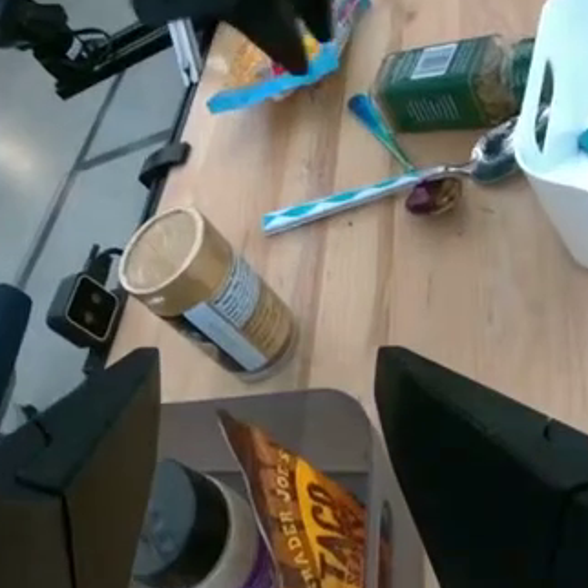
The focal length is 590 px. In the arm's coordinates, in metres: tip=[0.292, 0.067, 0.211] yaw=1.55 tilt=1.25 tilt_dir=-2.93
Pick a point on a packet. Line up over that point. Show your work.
Packet: at (313, 519)
Going straight down, the gripper lands: below the picture
Error right in the picture ≈ -0.045 m
Error up in the picture ≈ 0.024 m
Picture right, in the arm's axes = (cos(yaw), sin(yaw)) = (cos(1.55), sin(1.55)) = (0.021, 1.000)
Picture up, in the arm's axes = (-sin(yaw), cos(yaw)) = (-1.000, 0.021)
Move = error right × picture right + error up × picture up = -0.045 × (0.021, 1.000) + 0.024 × (-1.000, 0.021) = (-0.025, -0.044) m
Target = tip + move = (0.292, 0.067) + (-0.025, -0.044) = (0.267, 0.023) m
Length of the move = √((-0.025)² + (-0.044)²) = 0.051 m
Lined up already (within 0.02 m)? 0.051 ≥ 0.02, so no
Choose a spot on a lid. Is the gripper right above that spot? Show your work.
Lid: at (189, 521)
Going straight down, the gripper lands: below the picture
Error right in the picture ≈ -0.075 m
Error up in the picture ≈ 0.018 m
Picture right, in the arm's axes = (cos(yaw), sin(yaw)) = (cos(1.55), sin(1.55)) = (0.021, 1.000)
Picture up, in the arm's axes = (-sin(yaw), cos(yaw)) = (-1.000, 0.021)
Move = error right × picture right + error up × picture up = -0.075 × (0.021, 1.000) + 0.018 × (-1.000, 0.021) = (-0.020, -0.075) m
Target = tip + move = (0.292, 0.067) + (-0.020, -0.075) = (0.272, -0.008) m
Length of the move = √((-0.020)² + (-0.075)²) = 0.078 m
Lined up (within 0.02 m)? 0.078 ≥ 0.02, so no
